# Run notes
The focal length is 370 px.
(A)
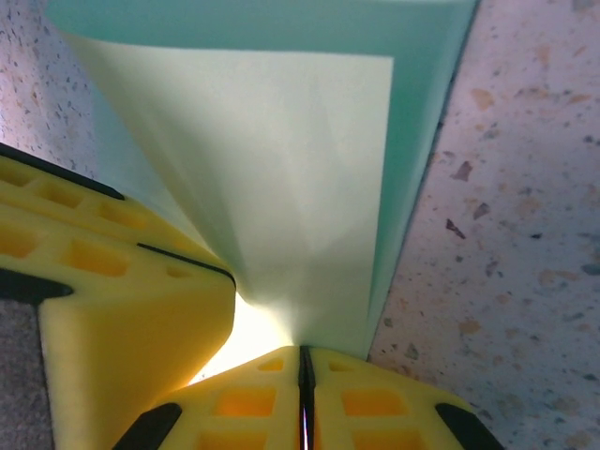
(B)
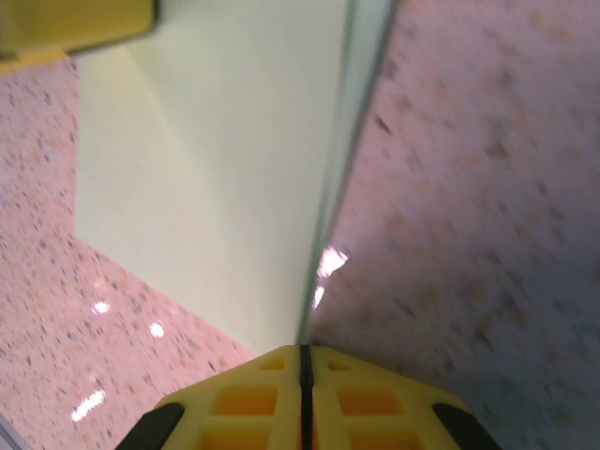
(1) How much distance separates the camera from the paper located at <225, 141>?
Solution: Around 3.6 in.
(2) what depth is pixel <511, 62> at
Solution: Around 2.4 in.
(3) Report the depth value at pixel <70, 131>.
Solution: Around 4.9 in.
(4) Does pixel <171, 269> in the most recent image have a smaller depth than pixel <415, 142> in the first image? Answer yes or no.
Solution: No.
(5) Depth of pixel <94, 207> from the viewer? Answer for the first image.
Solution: Around 3.0 in.
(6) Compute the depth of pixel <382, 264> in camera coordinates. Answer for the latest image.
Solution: Around 3.1 in.
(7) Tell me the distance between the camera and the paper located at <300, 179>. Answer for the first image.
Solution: Around 3.0 in.
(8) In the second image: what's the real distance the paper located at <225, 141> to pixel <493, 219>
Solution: Around 2.5 in.
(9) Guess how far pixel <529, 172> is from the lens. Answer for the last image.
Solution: Around 2.5 in.
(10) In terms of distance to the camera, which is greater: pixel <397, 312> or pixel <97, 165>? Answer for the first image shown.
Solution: Pixel <97, 165>.
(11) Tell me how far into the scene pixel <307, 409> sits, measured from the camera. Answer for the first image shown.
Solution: Around 3.0 in.
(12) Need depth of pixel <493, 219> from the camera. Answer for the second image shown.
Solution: Around 2.6 in.
